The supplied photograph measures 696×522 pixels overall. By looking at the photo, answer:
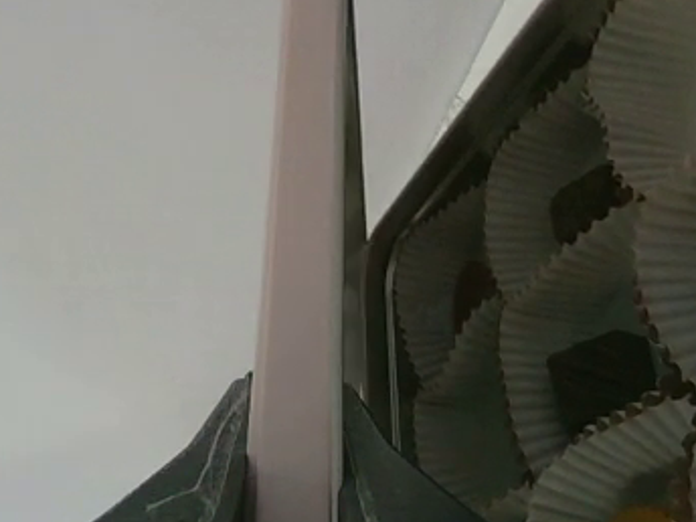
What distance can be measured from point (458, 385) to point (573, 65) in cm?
11.2

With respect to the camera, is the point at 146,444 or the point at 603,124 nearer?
the point at 603,124

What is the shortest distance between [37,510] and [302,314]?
593 millimetres

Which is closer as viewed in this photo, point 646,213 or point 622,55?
point 646,213

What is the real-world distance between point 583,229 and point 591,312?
0.025 m

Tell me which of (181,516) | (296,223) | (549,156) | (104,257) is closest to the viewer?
(181,516)

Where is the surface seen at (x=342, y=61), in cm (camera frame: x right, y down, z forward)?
(-0.1, -3.6, 14.3)

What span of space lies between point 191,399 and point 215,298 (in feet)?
0.322

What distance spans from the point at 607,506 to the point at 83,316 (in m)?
0.370

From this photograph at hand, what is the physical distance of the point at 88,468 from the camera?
590 millimetres

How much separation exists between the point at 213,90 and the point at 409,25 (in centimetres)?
10.5

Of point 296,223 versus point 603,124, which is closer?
point 296,223

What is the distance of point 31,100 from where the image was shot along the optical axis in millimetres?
399

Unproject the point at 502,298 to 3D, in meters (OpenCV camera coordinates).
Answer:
(0.049, 0.012, 0.257)

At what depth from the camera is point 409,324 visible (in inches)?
12.12

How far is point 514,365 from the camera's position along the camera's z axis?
23.8 cm

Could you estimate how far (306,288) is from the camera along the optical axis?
0.374 ft

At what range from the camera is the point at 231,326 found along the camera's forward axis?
515mm

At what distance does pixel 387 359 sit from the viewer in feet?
0.988

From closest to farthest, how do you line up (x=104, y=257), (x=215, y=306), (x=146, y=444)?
(x=104, y=257) → (x=215, y=306) → (x=146, y=444)

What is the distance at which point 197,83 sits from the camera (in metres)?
0.405

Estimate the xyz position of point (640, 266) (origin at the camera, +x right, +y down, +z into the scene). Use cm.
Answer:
(6.9, 0.1, 19.2)

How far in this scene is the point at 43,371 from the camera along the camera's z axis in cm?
51.9
